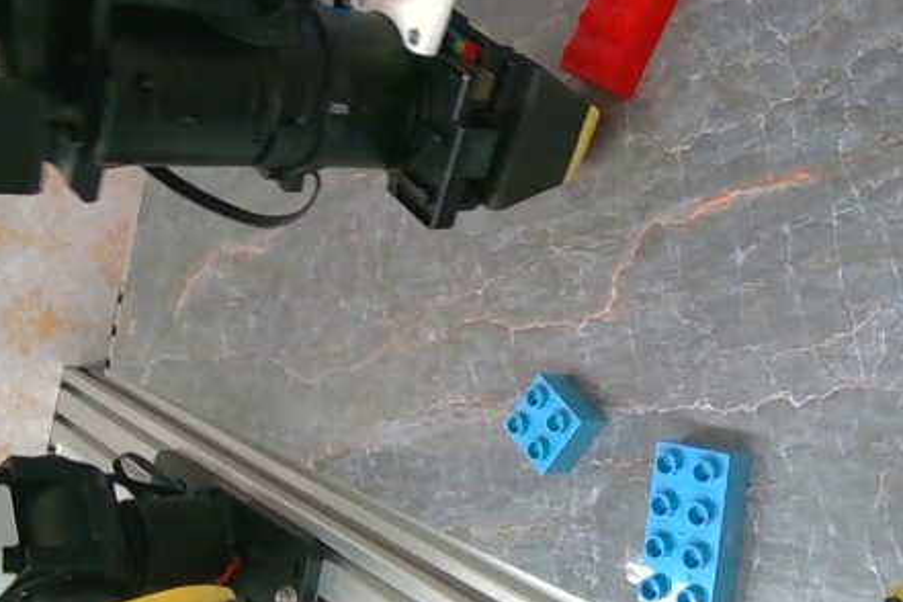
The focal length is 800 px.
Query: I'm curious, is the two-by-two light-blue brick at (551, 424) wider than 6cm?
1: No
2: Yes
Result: 1
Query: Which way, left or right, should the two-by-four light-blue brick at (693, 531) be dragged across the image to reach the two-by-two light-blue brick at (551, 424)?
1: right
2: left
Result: 2
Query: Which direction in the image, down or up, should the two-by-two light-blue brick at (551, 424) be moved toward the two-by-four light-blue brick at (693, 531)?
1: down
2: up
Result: 1
